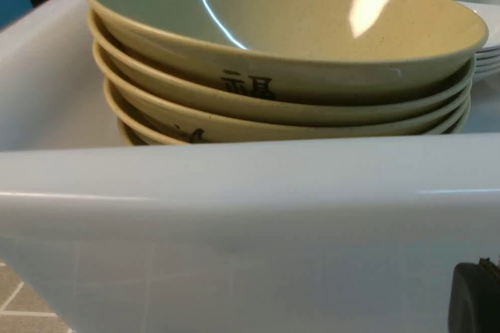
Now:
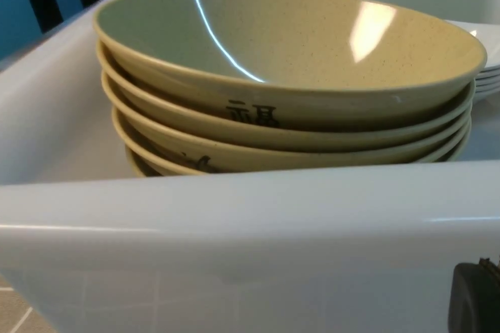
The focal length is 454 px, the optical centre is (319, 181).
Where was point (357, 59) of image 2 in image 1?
[355, 34]
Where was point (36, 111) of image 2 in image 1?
[25, 80]
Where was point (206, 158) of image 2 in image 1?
[200, 131]
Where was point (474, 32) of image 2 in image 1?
[475, 10]
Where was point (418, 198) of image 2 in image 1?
[418, 170]
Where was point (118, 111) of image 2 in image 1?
[109, 82]
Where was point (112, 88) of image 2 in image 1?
[103, 57]
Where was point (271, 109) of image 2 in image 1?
[267, 81]
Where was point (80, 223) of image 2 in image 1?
[70, 190]
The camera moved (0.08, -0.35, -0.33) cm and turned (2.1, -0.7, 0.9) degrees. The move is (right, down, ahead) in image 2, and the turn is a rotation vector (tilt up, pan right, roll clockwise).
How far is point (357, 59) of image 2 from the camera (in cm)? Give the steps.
In image 1: (355, 34)
Lens distortion: small
With the camera's turn undone = (355, 34) rotated by (-2.1, 0.7, -0.9) degrees = (358, 51)
Parallax in y = 51 - 59 = -8 px, too small to triangulate
Depth ≈ 34.3 cm
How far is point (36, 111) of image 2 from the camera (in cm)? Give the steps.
In image 1: (25, 80)
Lens distortion: small
With the camera's turn undone = (25, 80) rotated by (-2.1, 0.7, -0.9) degrees = (33, 103)
Parallax in y = 103 - 111 = -8 px, too small to triangulate
Depth ≈ 22.5 cm
